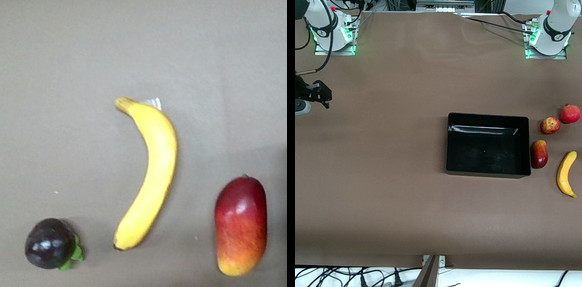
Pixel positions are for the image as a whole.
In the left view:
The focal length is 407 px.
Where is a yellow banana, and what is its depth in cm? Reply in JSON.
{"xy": [150, 169], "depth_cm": 49.1}
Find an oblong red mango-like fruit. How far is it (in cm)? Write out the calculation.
Location: (243, 225)
Edge pixels: (238, 177), (243, 273)
Size in the image = sqrt((243 - 238)^2 + (273 - 177)^2) = 96 px
True size ≈ 11.5 cm
Depth = focal length * true size / size in the image = 407 * 11.5 / 96 = 48.8 cm
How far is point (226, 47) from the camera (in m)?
0.506
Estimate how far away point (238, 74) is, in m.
0.508
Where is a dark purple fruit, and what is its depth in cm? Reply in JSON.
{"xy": [52, 243], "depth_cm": 47.9}
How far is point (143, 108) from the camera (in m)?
0.496
